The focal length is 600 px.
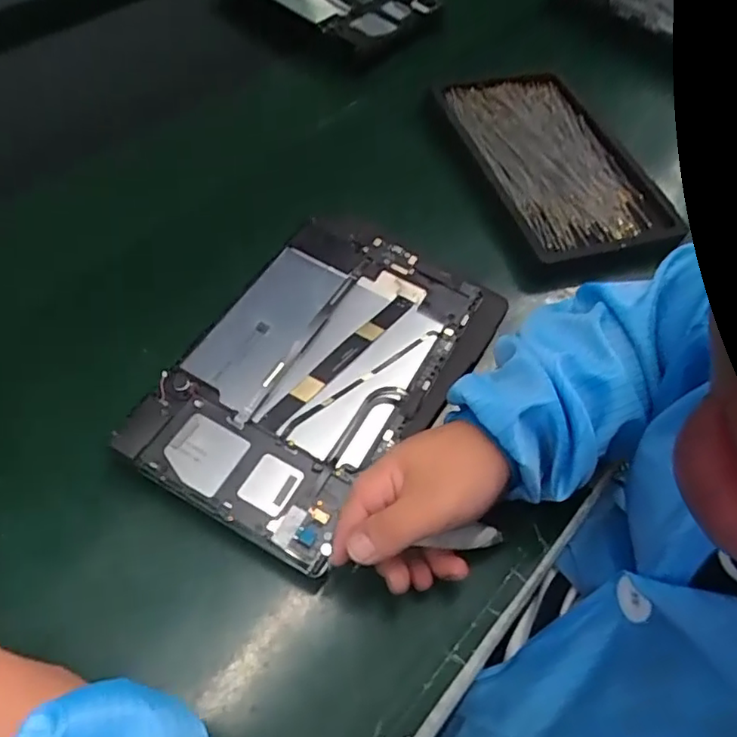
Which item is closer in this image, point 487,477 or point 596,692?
point 596,692

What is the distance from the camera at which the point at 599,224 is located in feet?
1.710

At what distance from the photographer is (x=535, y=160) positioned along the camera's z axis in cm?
54.8

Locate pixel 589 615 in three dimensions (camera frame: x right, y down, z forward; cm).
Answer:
(10.8, 12.1, 29.5)

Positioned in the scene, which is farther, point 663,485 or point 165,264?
point 165,264

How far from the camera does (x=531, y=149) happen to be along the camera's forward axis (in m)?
0.557

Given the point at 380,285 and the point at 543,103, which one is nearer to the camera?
the point at 380,285

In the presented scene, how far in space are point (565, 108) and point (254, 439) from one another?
0.463m

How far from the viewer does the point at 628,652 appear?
260 millimetres

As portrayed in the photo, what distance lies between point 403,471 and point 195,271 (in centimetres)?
40.4

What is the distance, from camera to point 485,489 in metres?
0.325

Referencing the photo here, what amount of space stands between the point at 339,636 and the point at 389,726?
5.1 centimetres

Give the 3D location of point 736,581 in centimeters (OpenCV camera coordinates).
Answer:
(13.1, 7.6, 21.5)

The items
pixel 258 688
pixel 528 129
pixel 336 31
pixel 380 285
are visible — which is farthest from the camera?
pixel 336 31

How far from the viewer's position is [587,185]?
545mm

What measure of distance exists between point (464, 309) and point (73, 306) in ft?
1.352

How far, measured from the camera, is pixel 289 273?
1.437 feet

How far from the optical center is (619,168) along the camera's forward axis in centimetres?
56.8

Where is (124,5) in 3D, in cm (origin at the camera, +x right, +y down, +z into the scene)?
(-28.0, -41.6, 69.0)

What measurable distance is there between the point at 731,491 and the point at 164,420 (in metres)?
0.316

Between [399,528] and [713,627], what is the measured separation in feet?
0.478

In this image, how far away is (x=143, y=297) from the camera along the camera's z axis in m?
0.637

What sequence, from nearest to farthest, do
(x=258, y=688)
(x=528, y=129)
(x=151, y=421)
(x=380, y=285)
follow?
(x=258, y=688) < (x=151, y=421) < (x=380, y=285) < (x=528, y=129)
